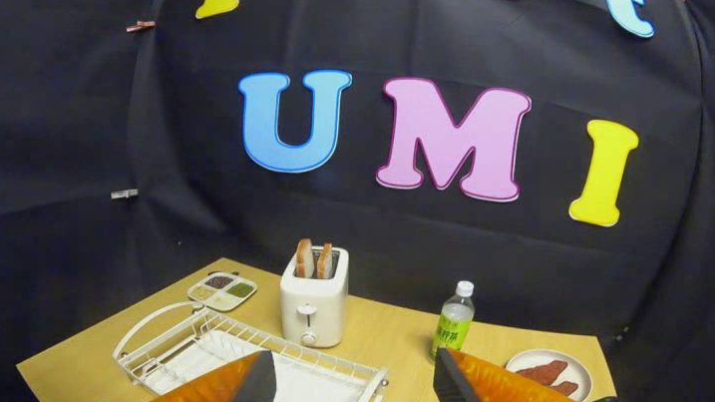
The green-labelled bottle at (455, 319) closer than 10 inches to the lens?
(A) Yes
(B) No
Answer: B
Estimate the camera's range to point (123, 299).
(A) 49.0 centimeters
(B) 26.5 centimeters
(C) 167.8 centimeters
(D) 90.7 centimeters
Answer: D
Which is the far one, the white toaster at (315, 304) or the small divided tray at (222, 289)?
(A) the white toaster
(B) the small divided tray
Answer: B
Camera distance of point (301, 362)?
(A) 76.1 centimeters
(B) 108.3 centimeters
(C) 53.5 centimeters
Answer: C
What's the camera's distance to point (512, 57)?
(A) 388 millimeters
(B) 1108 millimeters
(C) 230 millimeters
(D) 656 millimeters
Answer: D
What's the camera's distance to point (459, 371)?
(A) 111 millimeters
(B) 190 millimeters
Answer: A
